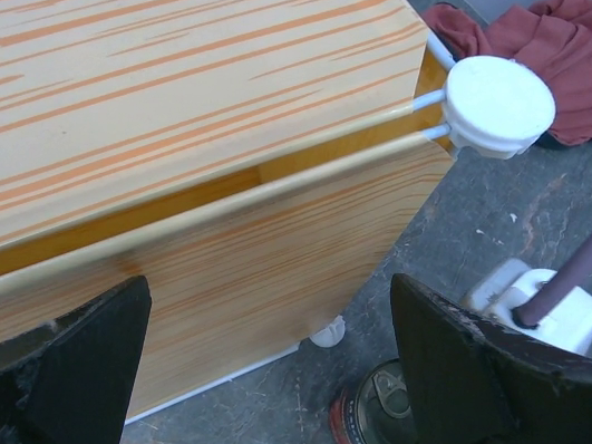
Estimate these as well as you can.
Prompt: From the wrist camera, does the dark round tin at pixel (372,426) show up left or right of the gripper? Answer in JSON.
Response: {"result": "right"}

